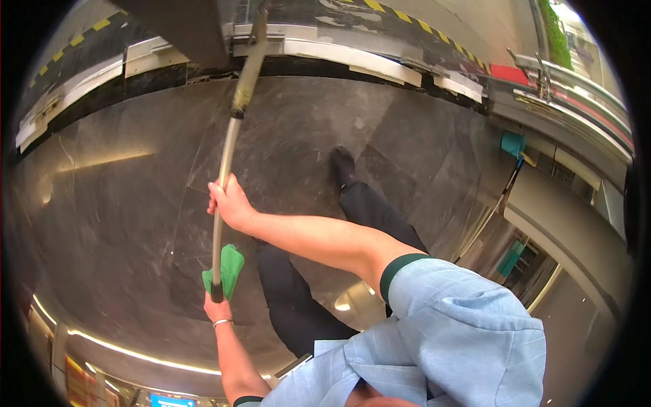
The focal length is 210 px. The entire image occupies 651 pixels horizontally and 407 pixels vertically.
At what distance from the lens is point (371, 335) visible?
257mm

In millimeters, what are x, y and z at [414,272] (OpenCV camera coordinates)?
(110, 78, 224)

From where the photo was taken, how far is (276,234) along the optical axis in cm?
34.9

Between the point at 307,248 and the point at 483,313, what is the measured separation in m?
0.271

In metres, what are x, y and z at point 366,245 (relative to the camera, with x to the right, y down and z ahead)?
(0.063, 0.055, 0.291)

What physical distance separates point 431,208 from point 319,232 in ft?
4.180

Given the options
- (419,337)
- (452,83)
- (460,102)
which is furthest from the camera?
(460,102)

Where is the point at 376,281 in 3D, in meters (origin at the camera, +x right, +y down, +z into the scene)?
(0.076, 0.104, 0.273)

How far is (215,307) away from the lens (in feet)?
1.619

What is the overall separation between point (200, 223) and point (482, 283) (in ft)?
2.929

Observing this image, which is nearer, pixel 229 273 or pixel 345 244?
pixel 345 244

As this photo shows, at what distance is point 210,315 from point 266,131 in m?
0.638

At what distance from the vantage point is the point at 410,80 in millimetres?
776

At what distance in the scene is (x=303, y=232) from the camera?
1.091 feet

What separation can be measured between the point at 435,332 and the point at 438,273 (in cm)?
8.4

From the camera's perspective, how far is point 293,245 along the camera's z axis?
1.124 feet

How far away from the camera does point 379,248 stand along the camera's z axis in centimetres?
28.0

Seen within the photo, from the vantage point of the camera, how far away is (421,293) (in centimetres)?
19.7

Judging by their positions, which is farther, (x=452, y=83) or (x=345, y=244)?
(x=452, y=83)

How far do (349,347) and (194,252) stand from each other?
0.840 metres

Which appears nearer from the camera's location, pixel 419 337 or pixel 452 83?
pixel 419 337

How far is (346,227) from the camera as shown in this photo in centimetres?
32.2

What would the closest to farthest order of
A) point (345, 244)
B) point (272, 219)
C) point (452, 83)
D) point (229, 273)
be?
point (345, 244)
point (272, 219)
point (229, 273)
point (452, 83)
